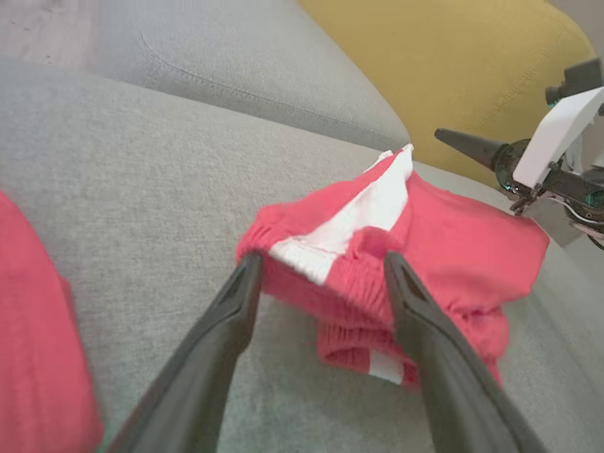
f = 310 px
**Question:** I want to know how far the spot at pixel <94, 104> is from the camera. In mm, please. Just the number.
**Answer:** 205

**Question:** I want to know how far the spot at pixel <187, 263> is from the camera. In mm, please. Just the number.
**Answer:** 146

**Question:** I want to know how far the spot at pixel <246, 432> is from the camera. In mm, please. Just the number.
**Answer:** 109

